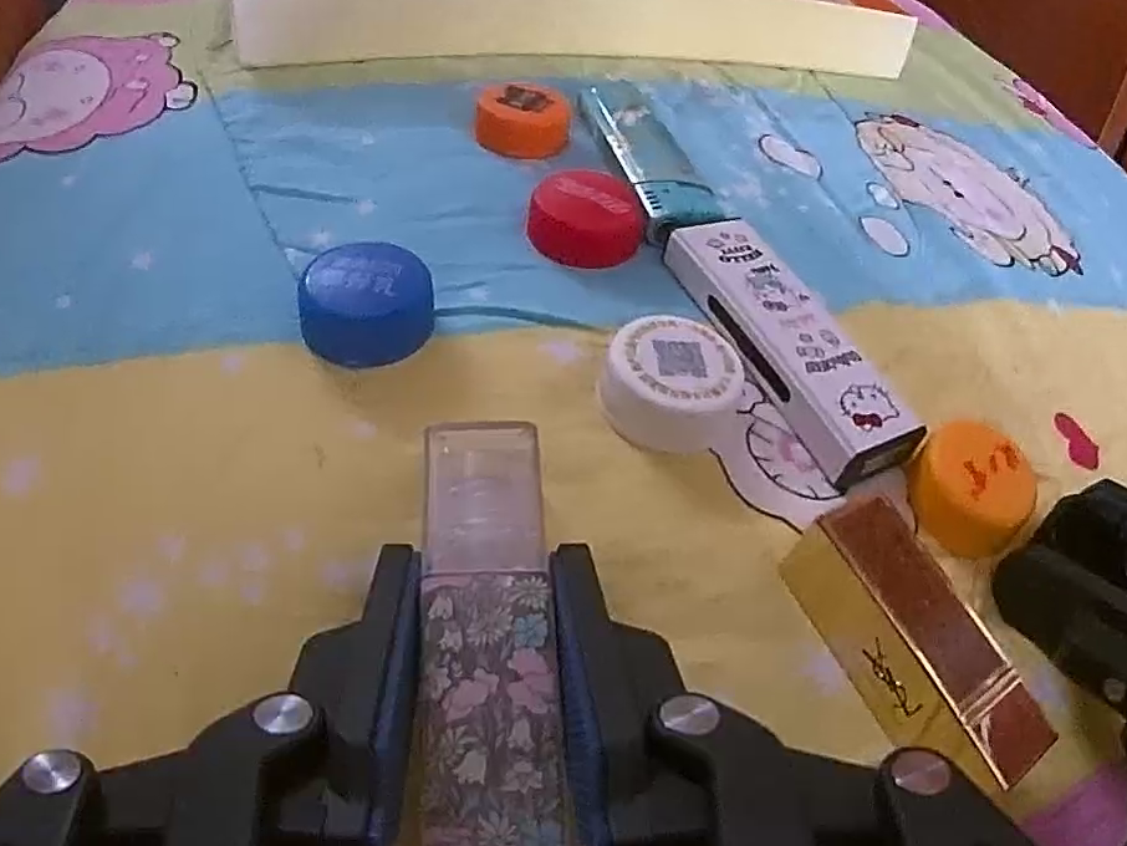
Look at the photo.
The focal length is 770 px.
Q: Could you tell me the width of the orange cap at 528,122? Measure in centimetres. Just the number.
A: 2.9
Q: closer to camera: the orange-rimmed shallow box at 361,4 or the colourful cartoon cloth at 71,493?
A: colourful cartoon cloth
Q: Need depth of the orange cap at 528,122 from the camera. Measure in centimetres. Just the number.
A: 21.8
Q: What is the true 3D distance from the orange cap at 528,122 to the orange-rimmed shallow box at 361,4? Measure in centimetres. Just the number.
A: 8.7
